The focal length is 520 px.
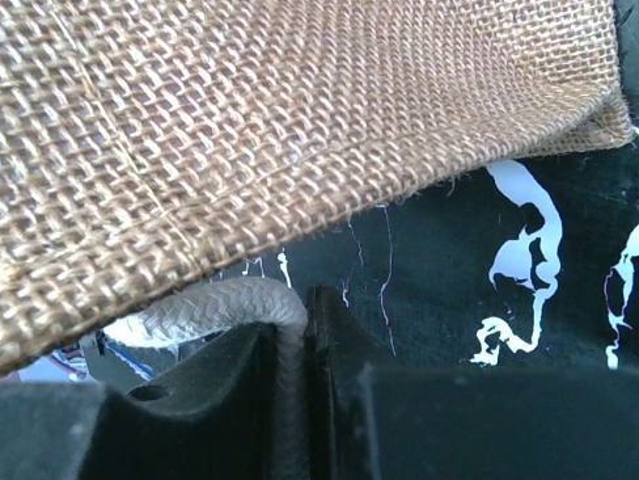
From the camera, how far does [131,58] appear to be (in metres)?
0.07

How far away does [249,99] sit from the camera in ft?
0.24

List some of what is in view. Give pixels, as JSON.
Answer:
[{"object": "cream rope handle", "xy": [235, 303]}]

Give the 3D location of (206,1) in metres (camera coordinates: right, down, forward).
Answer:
(-0.018, -0.037, 0.079)

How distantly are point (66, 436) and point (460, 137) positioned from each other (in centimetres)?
7.9

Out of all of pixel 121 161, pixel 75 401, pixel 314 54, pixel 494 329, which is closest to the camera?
pixel 75 401

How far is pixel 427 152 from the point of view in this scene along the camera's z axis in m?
0.08

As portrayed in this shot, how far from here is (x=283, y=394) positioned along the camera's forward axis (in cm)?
11.0

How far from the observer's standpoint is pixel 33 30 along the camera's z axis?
66 millimetres

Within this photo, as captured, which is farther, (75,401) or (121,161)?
(121,161)

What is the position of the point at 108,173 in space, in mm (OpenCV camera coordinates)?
(-26, -8, 63)

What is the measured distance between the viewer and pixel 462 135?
0.09m

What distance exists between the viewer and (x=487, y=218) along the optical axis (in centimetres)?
17.2

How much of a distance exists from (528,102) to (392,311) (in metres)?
0.12

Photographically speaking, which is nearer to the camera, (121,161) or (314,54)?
(121,161)

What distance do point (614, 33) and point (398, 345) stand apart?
0.14m

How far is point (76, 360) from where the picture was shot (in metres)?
0.53

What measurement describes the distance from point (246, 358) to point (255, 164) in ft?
0.12
